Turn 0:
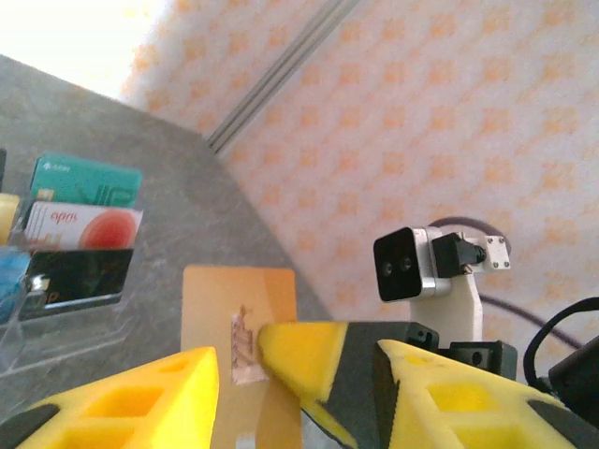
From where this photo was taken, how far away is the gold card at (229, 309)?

approximately 6.5in

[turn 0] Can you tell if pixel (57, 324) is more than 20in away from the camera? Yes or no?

no

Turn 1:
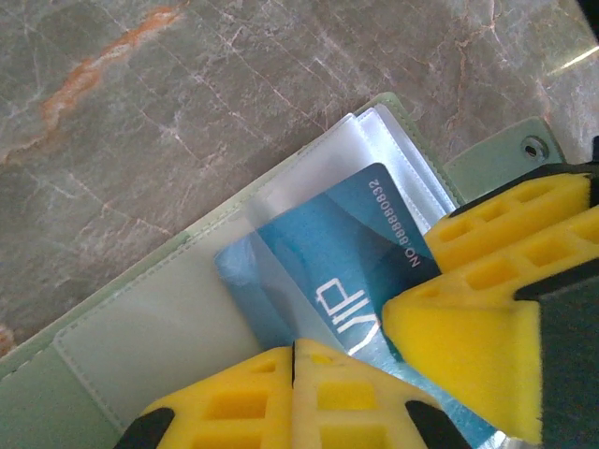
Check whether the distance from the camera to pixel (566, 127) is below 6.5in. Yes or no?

no

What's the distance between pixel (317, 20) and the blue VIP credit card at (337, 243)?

approximately 3.8in

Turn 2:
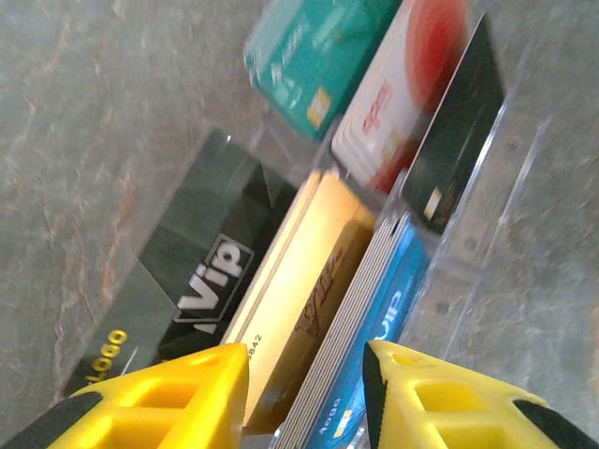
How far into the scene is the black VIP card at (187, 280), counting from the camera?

approximately 4.4in

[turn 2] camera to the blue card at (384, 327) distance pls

approximately 5.5in

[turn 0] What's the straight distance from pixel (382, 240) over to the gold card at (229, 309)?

approximately 4.4in

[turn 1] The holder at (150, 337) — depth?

approximately 3.3in

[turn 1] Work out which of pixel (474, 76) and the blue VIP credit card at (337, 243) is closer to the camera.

the blue VIP credit card at (337, 243)

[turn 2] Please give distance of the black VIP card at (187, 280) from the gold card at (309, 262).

approximately 1.5in

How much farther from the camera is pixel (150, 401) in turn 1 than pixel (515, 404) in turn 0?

0.8in

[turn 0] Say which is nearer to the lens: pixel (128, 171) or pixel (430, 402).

pixel (430, 402)

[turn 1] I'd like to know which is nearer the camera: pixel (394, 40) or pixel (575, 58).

pixel (394, 40)

